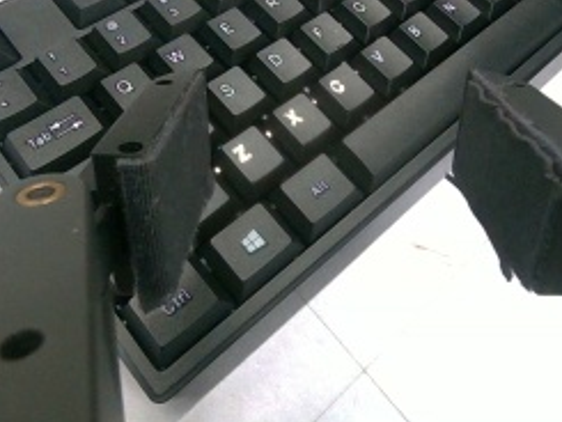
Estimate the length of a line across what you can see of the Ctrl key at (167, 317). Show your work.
Real span ≈ 2.0 cm
Endpoints: (138, 342), (205, 285)
Apparent span = √((205 − 138)² + (342 − 285)²) = 88 px
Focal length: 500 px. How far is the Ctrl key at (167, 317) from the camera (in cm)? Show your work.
Depth = focal length × real span / apparent span = 500 × 2.0 / 88 = 11.4 cm
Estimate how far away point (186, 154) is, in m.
0.094
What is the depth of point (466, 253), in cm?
15.4
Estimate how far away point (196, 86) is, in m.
0.102
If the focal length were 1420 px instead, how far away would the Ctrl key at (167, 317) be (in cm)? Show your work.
Depth = focal length × real span / apparent span = 1420 × 2.0 / 88 = 32.3 cm
